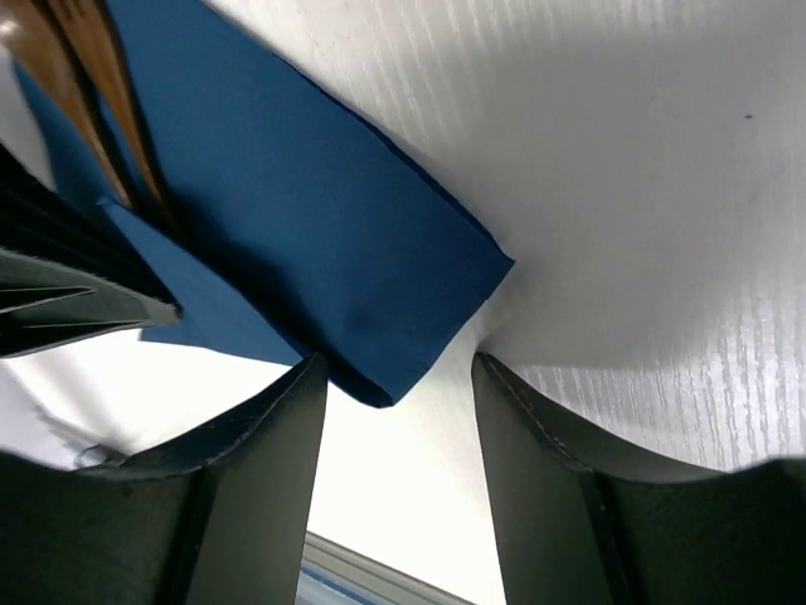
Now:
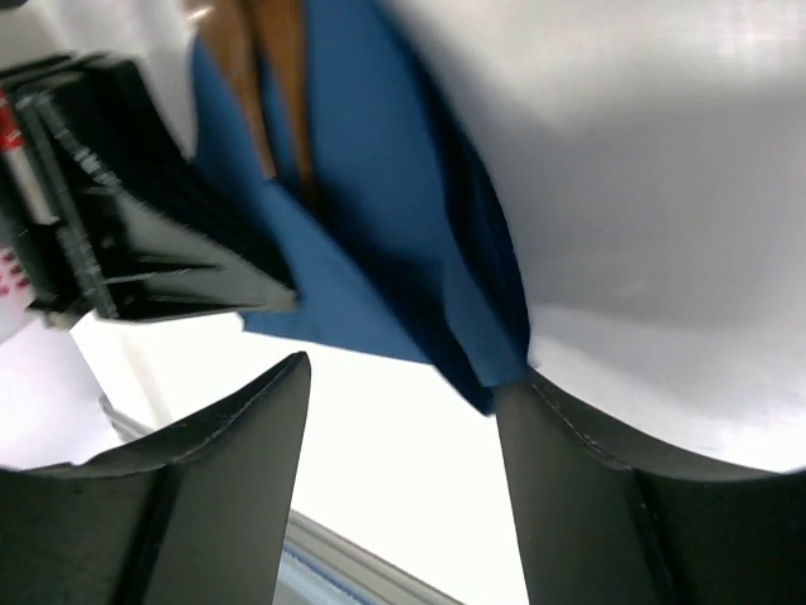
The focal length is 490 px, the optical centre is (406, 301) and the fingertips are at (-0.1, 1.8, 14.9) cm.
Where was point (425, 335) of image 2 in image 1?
[301, 342]
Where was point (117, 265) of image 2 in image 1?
out of view
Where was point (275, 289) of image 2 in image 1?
[152, 304]
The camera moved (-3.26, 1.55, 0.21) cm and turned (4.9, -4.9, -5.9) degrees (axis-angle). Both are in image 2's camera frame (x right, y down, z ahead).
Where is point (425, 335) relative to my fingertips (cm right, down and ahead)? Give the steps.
Match in image 1: (301, 342)
Lens distortion: small
Without the rotation = (301, 342) rotated by (-4.9, 4.9, 5.9) degrees = (338, 375)
Disparity in x = 338 − 425 = -87 px
Pixels from centre = 338 − 406 = -68 px
Depth = (focal length × move right − pixels from centre × move ahead) ÷ disparity = (490 × (-3.26) − (-68) × 0.21) ÷ (-87) = (-1597.4 − (-14.28)) ÷ (-87) = -1583.12 ÷ (-87) = 18.2 cm
Right of the camera = (x − centre x) × depth ÷ focal length = (425 − 406) × 18.2 ÷ 490 = 0.7 cm
Down from the camera = (y − centre y) × depth ÷ focal length = (335 − 301) × 18.2 ÷ 490 = 1.3 cm
Offset = (right, down, depth) − fingertips = (0.7, 1.3, 18.2) − (-0.1, 1.8, 14.9) = (0.8, -0.5, 3.3) cm
Between the fingers? no
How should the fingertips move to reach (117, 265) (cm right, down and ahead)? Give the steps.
Match in image 1: out of view, so can't triangulate
Depth by eye ≈ 20.9 cm
Right of the camera = (x − centre x) × depth ÷ focal length = (117 − 406) × 20.9 ÷ 490 = -12.3 cm
Down from the camera = (y − centre y) × depth ÷ focal length = (265 − 301) × 20.9 ÷ 490 = -1.5 cm
Offset = (right, down, depth) − fingertips = (-12.3, -1.5, 20.9) − (-0.1, 1.8, 14.9) = (-12.2, -3.3, 6.0) cm
Between the fingers? no
